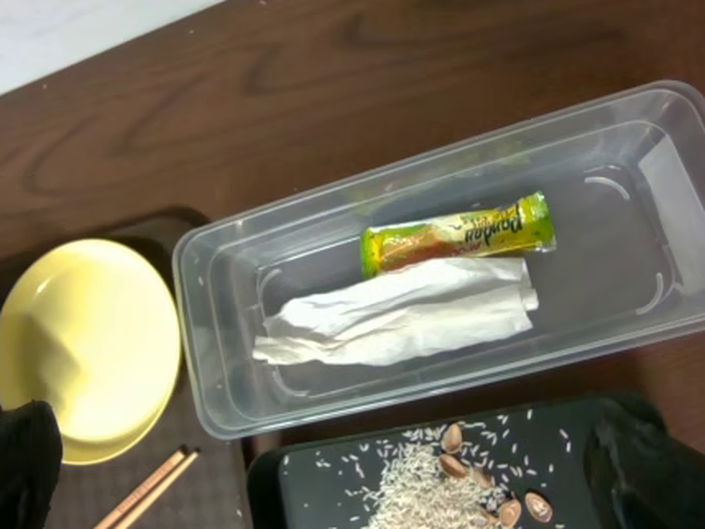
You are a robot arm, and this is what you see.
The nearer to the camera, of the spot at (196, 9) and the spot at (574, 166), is the spot at (574, 166).
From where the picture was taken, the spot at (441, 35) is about 0.430 metres away.
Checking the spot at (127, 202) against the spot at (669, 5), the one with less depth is the spot at (669, 5).
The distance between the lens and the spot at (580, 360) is 0.373 metres.
